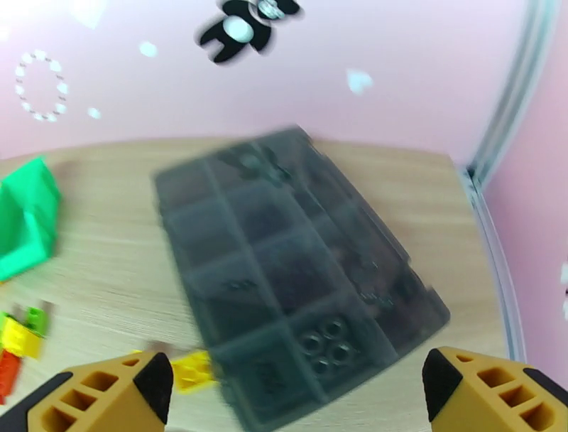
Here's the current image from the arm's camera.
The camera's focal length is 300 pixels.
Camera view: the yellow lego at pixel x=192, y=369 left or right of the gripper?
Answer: left
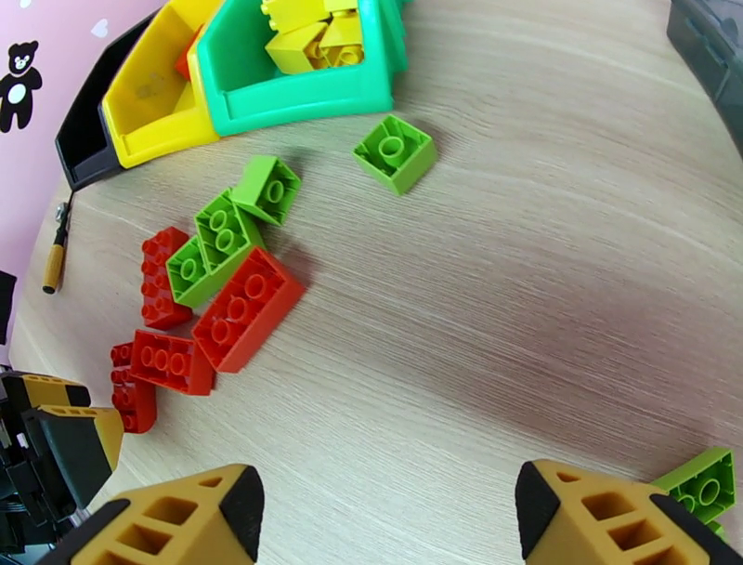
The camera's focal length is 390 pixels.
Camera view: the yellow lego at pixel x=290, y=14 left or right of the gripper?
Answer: left
